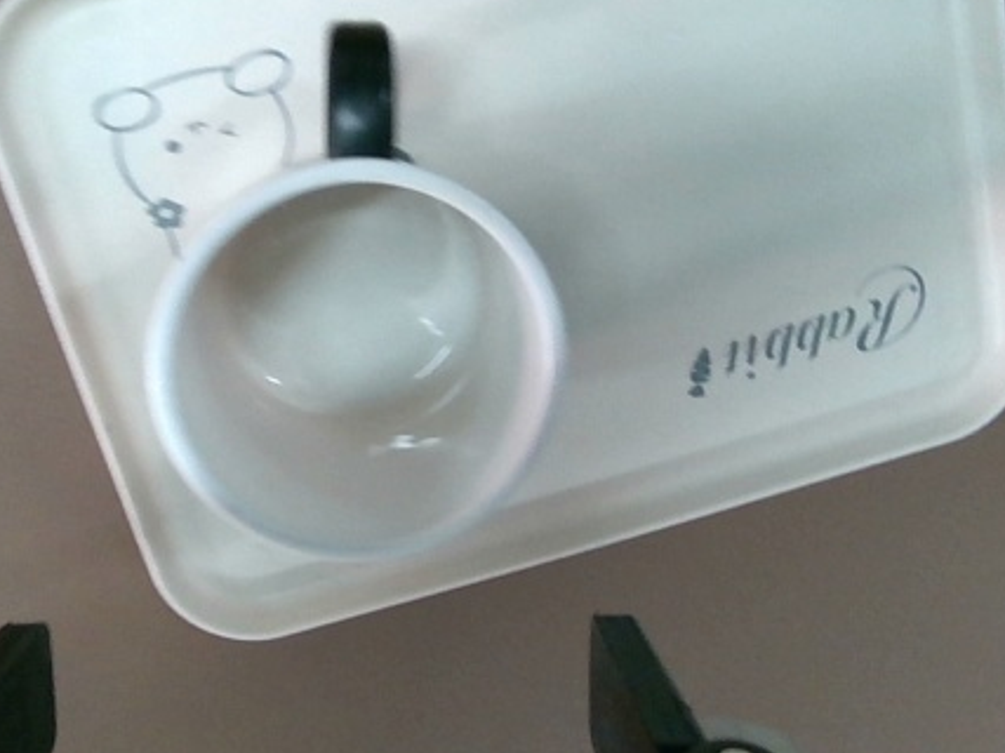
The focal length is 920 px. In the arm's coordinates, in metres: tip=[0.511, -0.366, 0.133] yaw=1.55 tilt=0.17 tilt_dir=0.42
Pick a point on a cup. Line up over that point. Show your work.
Cup: pixel (356, 358)
Where the gripper would land: (319, 384)
Offset right in the picture ~ 0.012 m
Offset up in the picture ~ 0.008 m
Picture right, in the arm's axes = (cos(yaw), sin(yaw)) = (cos(1.55), sin(1.55)) = (0.021, 1.000)
Picture up, in the arm's axes = (-sin(yaw), cos(yaw)) = (-1.000, 0.021)
Move = offset right * picture right + offset up * picture up = 0.012 * (0.021, 1.000) + 0.008 * (-1.000, 0.021) = (-0.008, 0.012) m
Target = tip + move = (0.511, -0.366) + (-0.008, 0.012) = (0.503, -0.354) m
Length of the move = sqrt((-0.008)**2 + 0.012**2) = 0.014 m
Lined up before moving (within 0.02 m)? 0.014 < 0.02, so yes
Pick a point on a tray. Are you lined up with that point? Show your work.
Tray: pixel (754, 74)
Where the gripper would land: (319, 384)
Offset right in the picture ~ 0.139 m
Offset up in the picture ~ 0.097 m
Picture right, in the arm's axes = (cos(yaw), sin(yaw)) = (cos(1.55), sin(1.55)) = (0.021, 1.000)
Picture up, in the arm's axes = (-sin(yaw), cos(yaw)) = (-1.000, 0.021)
Move = offset right * picture right + offset up * picture up = 0.139 * (0.021, 1.000) + 0.097 * (-1.000, 0.021) = (-0.094, 0.141) m
Target = tip + move = (0.511, -0.366) + (-0.094, 0.141) = (0.417, -0.225) m
Length of the move = sqrt((-0.094)**2 + 0.141**2) = 0.169 m
Lined up (within 0.02 m)? 0.169 >= 0.02, so no
